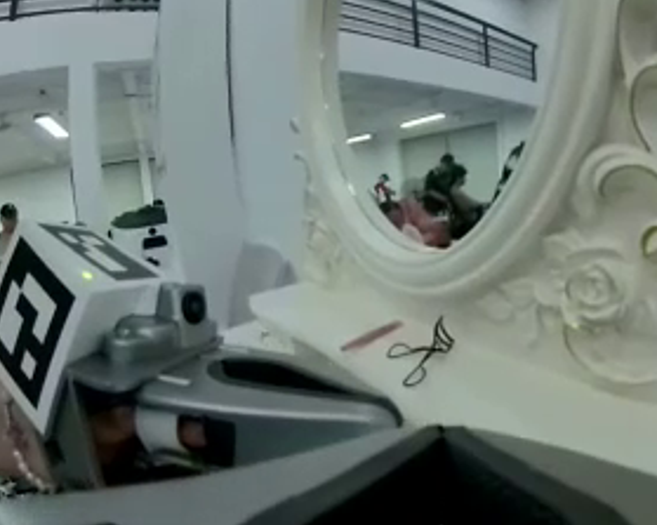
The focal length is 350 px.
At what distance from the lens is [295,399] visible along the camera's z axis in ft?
0.477

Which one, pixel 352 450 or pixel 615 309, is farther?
pixel 615 309

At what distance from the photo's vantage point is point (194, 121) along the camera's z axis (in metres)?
1.283

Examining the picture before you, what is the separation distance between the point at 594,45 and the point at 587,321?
0.207m

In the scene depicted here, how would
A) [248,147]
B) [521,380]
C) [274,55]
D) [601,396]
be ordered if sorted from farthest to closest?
[248,147] > [274,55] > [521,380] > [601,396]

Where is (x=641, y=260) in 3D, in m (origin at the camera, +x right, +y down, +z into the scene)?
(0.217, 0.000, 0.186)

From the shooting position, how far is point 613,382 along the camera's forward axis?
217 millimetres

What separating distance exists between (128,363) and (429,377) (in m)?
0.265

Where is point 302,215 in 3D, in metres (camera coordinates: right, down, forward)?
(-0.051, -0.089, 0.695)

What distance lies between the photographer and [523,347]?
30.3 cm

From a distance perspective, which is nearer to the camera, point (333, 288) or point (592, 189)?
point (592, 189)

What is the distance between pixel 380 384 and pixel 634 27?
1.215 ft

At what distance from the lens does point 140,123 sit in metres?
4.511

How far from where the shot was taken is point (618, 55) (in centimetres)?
16.4

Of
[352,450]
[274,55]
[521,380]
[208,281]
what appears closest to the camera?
[352,450]

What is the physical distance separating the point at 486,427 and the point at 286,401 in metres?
0.180

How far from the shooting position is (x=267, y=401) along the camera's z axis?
5.60 inches

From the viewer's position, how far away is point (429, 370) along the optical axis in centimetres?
34.0

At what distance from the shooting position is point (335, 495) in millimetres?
72

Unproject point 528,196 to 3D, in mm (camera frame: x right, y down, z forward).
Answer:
(158, -54, 250)

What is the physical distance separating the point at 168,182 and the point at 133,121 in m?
4.062

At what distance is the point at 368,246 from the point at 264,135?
0.665m

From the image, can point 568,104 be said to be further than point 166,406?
Yes
